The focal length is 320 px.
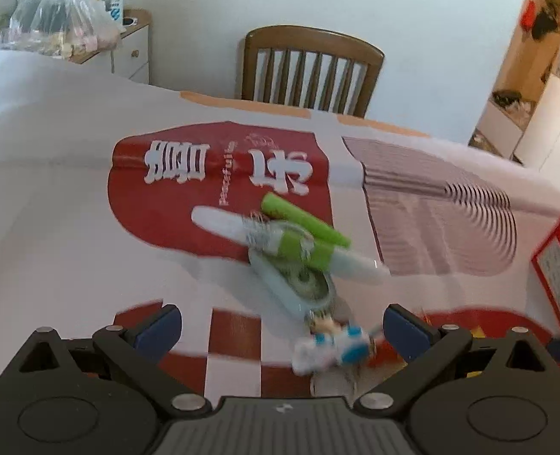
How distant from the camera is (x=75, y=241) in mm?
221

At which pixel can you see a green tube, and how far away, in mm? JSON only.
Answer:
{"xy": [306, 218], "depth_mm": 259}

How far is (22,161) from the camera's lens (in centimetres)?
27.8

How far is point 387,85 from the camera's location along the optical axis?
1.035 meters

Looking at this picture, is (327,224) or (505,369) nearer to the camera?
(505,369)

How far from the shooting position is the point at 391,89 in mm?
1045

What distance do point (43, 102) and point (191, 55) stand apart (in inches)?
26.90

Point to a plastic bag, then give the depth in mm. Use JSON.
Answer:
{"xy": [55, 27], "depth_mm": 441}

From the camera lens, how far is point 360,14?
85.1 cm

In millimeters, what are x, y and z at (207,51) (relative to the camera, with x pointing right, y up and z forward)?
(-240, 583, 932)

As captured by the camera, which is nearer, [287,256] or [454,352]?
[454,352]

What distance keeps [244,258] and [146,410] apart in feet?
0.599

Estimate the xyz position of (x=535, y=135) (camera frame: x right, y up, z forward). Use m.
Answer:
(1.989, 0.731, 1.835)

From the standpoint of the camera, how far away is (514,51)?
2.003 meters

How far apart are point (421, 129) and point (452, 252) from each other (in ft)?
3.488

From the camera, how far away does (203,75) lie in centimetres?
99.0

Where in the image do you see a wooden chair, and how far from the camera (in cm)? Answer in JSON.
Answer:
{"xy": [311, 70], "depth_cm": 99.0}

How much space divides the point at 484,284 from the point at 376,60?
902 millimetres

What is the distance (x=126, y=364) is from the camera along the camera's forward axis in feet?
0.241

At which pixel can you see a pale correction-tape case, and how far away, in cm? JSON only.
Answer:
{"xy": [299, 283], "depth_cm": 21.4}

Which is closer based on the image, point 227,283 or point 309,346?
point 309,346
